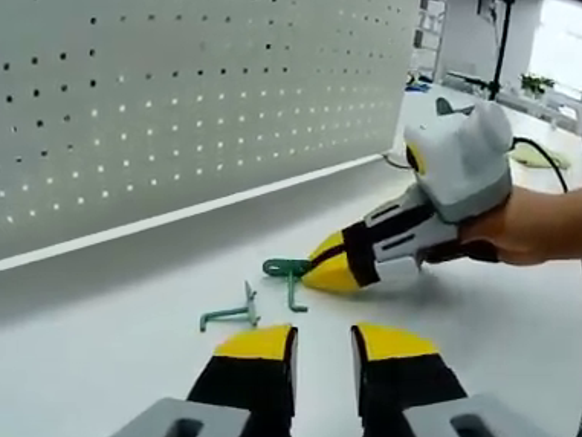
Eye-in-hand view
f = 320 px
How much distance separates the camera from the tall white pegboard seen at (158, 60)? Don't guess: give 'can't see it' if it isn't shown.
24.0 cm
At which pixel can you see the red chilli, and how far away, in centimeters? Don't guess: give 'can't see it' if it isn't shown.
can't see it
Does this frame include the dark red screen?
no
